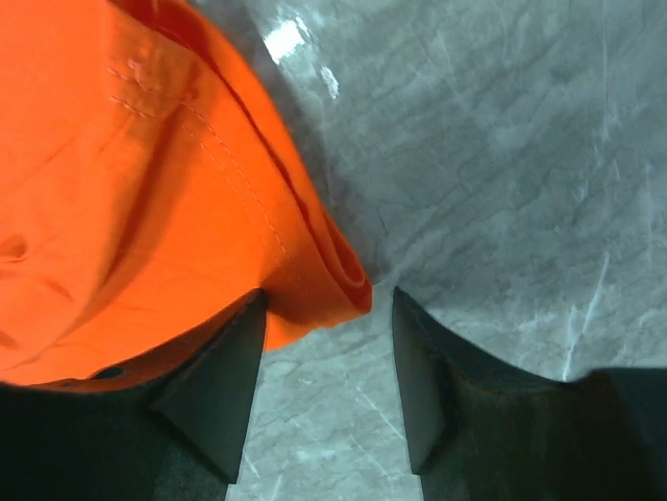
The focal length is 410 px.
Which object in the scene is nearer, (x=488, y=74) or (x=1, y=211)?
(x=488, y=74)

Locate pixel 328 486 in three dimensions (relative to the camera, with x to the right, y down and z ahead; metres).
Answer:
(-0.007, 0.131, 0.224)

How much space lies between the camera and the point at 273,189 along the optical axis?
5.06 inches

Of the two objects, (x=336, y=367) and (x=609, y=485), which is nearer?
(x=609, y=485)

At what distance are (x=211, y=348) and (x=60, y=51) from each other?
0.11 m

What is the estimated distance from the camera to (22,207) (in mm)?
152

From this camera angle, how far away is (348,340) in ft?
0.54

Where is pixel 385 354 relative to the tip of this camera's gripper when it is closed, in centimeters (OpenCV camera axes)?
(2.3, 2.4, 1.6)

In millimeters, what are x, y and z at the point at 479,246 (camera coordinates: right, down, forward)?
(45, 0, 133)

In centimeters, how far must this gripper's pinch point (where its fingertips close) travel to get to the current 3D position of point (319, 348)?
3.1

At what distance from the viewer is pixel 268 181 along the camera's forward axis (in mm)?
128

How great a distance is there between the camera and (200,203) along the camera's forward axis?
138 millimetres

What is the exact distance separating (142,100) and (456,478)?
0.12 m

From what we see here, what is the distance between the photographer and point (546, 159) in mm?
116

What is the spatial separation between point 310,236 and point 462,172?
51 millimetres

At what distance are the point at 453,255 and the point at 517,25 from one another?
0.07 m

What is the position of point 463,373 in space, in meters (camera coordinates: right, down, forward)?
(0.022, 0.023, 0.074)

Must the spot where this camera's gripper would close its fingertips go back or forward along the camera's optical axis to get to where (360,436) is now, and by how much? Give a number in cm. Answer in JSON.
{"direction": "forward", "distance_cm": 4.7}

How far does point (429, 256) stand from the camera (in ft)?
0.45

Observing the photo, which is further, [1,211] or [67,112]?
[1,211]

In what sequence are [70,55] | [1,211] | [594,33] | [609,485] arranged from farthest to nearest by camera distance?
[1,211] > [70,55] > [594,33] > [609,485]

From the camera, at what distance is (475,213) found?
0.420 feet

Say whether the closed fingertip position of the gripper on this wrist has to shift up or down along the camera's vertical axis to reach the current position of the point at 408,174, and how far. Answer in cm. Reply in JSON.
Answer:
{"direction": "up", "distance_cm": 4.1}

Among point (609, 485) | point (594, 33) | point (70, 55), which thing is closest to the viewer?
point (609, 485)

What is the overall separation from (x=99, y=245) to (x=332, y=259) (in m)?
0.09

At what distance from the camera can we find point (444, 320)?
0.495ft

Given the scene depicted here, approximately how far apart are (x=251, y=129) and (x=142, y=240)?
0.206ft
